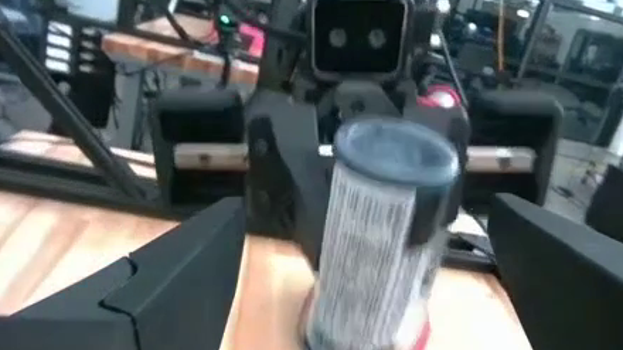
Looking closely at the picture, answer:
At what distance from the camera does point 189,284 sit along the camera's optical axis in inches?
3.01

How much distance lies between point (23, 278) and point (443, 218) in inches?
18.13

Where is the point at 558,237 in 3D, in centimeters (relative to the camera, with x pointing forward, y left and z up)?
(7.9, -4.4, -1.1)

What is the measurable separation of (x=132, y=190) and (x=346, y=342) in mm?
501

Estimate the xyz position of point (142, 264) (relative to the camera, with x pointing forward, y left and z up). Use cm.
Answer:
(7.3, 2.6, -1.4)

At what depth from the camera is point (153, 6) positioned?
78.48 inches

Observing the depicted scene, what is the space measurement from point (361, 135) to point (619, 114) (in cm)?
561.2

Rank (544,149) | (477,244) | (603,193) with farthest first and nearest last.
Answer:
(603,193) → (477,244) → (544,149)

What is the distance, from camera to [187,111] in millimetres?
208

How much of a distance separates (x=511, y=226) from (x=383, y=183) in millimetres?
31

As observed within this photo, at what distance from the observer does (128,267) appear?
72 millimetres

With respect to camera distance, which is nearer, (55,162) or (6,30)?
(6,30)

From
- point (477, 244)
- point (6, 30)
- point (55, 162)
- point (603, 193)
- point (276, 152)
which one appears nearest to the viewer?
point (276, 152)

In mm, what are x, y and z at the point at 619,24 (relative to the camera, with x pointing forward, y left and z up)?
(4408, -3145, 1526)

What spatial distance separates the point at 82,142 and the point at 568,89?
5.158 m

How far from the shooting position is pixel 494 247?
104 millimetres

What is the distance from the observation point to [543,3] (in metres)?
4.413

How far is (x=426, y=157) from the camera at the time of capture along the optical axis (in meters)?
0.118

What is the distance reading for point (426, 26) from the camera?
22.4 centimetres

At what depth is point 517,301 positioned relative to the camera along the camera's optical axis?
0.310 ft

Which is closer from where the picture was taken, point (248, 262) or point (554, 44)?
point (248, 262)

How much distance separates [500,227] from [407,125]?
1.69 inches

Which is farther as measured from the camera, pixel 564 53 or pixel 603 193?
pixel 564 53
